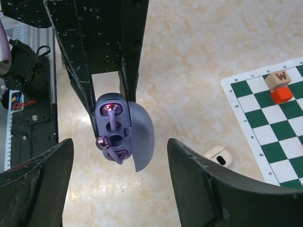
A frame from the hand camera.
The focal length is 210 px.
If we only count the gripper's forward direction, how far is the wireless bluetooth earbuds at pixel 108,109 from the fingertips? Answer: About 2.5 centimeters, forward only.
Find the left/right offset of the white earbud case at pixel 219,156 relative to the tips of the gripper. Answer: Roughly 18.3 centimeters right for the white earbud case at pixel 219,156.
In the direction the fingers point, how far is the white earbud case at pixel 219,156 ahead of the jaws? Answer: 11.1 centimeters from the fingertips.
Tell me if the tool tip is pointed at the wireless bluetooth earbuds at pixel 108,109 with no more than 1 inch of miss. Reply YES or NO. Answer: YES
